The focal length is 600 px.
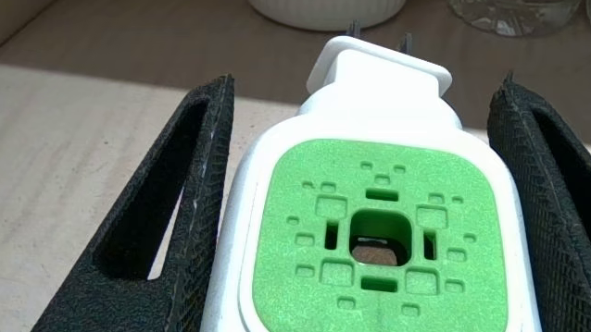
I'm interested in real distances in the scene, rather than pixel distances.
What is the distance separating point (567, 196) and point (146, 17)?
27.3 centimetres

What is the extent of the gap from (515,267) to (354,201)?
0.93 inches

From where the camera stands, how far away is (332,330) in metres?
0.07

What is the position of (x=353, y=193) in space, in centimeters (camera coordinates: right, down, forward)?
(0.8, 0.4, 8.6)

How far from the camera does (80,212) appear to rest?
21.1cm

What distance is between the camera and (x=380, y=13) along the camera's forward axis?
315mm

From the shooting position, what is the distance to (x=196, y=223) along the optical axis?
0.09 meters

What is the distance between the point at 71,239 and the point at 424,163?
14.6 centimetres

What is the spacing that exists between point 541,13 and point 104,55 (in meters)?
0.22

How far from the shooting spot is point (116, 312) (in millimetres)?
74

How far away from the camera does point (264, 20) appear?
321mm

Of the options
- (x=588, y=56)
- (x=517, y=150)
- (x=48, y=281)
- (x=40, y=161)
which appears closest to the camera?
(x=517, y=150)

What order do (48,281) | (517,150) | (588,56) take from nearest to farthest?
1. (517,150)
2. (48,281)
3. (588,56)

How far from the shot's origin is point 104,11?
0.32m

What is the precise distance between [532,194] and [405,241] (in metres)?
0.02

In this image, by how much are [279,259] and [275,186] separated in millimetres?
12

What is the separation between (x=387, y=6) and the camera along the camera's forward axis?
0.32 metres

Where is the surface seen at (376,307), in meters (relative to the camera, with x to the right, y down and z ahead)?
(0.010, 0.018, 0.076)

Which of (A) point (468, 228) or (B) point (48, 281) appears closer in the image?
(A) point (468, 228)

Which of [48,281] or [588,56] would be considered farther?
[588,56]

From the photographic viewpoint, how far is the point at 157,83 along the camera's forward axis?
272mm

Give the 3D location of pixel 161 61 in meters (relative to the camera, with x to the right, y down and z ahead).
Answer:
(-0.064, -0.050, 0.286)

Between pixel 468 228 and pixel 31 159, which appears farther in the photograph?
pixel 31 159
